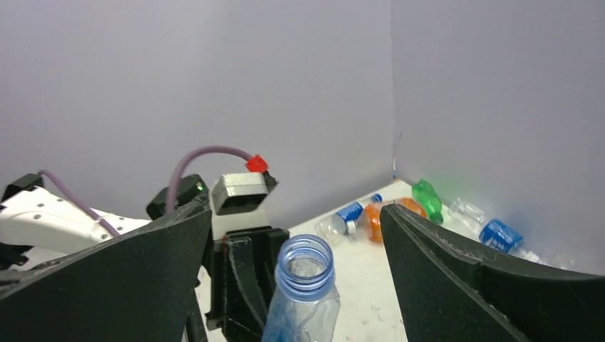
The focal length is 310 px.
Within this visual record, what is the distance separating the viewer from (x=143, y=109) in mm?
639

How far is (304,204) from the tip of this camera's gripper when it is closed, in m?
0.794

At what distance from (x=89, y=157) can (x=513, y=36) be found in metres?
0.862

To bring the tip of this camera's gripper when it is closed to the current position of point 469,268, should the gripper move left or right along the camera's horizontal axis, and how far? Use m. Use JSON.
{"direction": "right", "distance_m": 0.043}

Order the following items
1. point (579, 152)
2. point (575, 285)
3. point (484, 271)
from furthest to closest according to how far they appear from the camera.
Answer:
point (579, 152)
point (484, 271)
point (575, 285)

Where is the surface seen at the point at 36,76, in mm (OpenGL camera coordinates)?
(-467, 167, -542)

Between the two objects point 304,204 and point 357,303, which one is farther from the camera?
point 304,204

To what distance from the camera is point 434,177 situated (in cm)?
88.0

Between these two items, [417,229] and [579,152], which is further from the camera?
[579,152]

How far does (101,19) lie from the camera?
552 mm

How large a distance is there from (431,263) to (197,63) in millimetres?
665

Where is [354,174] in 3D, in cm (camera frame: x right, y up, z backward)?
(17.0, -1.4, -97.9)

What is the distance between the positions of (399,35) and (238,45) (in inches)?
17.17

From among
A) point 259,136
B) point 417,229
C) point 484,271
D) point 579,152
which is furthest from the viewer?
point 259,136

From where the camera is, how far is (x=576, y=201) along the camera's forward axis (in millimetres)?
569

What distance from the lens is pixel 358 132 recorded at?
0.921 m

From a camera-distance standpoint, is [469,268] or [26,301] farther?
[469,268]

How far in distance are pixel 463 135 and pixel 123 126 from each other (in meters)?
0.769

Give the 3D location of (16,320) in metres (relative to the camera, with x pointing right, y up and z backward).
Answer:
(-0.048, -0.025, -0.051)

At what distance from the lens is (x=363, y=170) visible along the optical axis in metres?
0.993

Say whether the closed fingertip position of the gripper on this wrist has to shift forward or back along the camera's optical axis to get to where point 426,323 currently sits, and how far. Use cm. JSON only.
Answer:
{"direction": "back", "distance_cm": 5.2}

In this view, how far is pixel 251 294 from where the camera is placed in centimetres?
26.5

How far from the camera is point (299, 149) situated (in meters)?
0.851

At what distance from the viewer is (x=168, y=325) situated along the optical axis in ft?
0.340

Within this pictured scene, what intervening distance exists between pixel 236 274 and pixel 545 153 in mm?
632

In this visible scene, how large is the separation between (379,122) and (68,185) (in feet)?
2.634

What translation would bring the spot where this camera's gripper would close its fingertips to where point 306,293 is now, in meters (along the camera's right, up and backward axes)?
(0.006, -0.051, -0.024)
